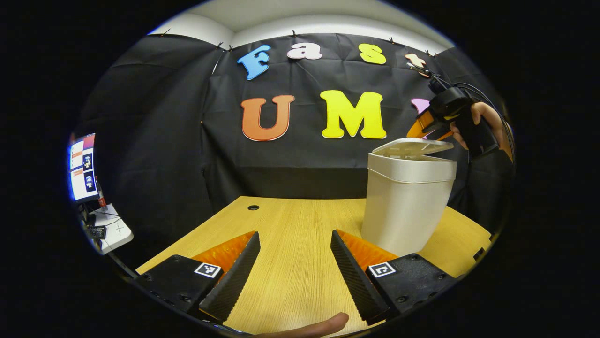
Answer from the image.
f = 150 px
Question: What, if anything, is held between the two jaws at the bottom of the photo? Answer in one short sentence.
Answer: Nothing is held there; the jaws are open and empty.

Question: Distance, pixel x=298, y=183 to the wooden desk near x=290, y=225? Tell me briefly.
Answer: Roughly 30 centimetres in a straight line.

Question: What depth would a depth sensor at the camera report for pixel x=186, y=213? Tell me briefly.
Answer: About 60 centimetres from the camera.

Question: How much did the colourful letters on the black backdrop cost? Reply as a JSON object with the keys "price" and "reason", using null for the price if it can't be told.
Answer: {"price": null, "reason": "The photo does not show what the letters cost."}

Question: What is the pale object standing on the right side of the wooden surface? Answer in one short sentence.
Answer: It is a white or silver-grey bin with a lid.

